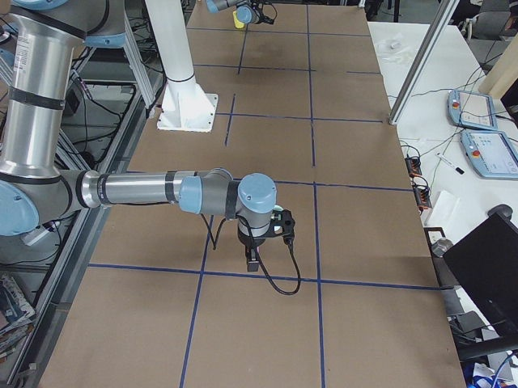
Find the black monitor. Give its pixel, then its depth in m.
(486, 260), 0.821 m
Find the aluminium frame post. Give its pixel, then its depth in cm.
(444, 14), 101.8 cm
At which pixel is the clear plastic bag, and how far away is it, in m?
(395, 50), 1.949 m
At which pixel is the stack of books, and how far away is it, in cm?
(17, 314), 152.3 cm
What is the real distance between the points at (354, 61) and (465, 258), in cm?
130.2
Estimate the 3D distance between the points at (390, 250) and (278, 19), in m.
1.727
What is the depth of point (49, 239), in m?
1.870
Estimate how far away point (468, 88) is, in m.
1.762
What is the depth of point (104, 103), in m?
2.581
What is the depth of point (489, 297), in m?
0.862
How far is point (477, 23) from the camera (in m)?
2.605
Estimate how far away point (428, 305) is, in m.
0.961
